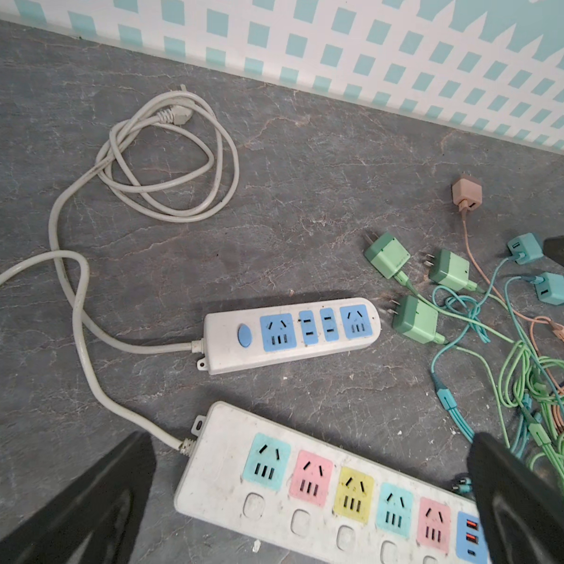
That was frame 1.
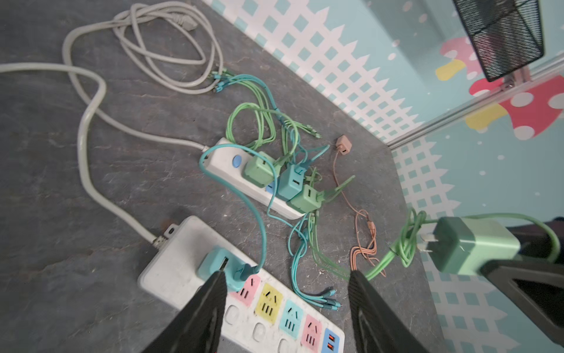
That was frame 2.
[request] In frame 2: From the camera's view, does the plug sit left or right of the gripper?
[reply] Right
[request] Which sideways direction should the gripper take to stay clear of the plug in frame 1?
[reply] Left
